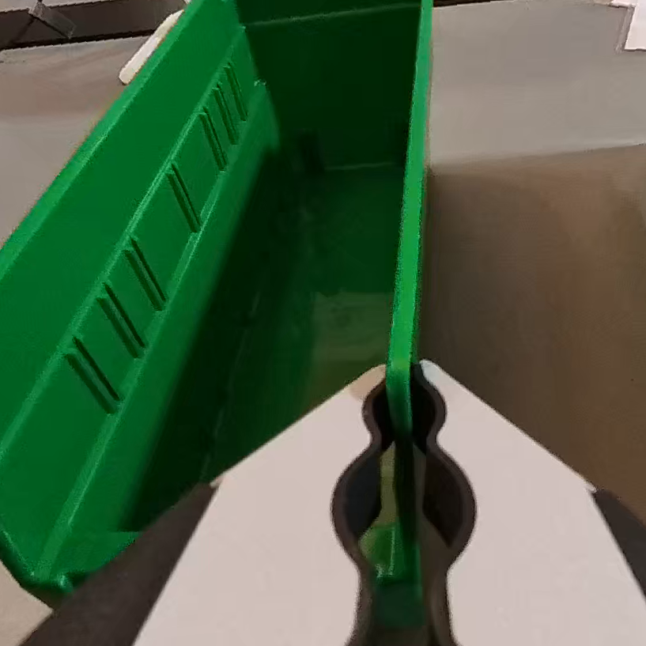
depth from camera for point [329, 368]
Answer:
Roughly 0.268 m.
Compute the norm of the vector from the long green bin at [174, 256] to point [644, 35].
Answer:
I'd say 0.383 m.
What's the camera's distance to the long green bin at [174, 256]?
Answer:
Maybe 0.246 m.
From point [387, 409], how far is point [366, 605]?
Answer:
Around 0.054 m, point to point.
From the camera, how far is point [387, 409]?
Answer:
The camera is 0.122 m from point [387, 409].
